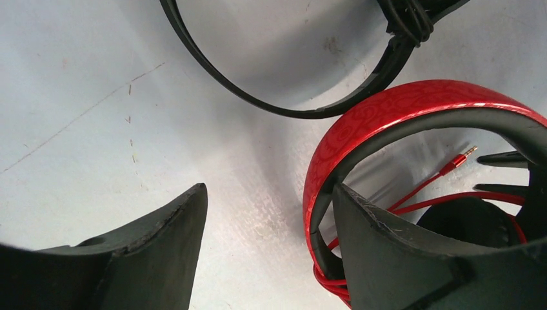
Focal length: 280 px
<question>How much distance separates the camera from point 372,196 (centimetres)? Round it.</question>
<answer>It's about 24 centimetres away.</answer>
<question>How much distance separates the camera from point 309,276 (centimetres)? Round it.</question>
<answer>It's about 25 centimetres away.</answer>
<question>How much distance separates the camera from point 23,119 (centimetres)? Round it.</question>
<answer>It's about 17 centimetres away.</answer>
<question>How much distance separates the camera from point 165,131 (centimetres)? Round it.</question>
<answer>It's about 19 centimetres away.</answer>
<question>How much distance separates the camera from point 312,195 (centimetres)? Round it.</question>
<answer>It's about 15 centimetres away.</answer>
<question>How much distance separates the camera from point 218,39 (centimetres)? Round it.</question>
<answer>It's about 18 centimetres away.</answer>
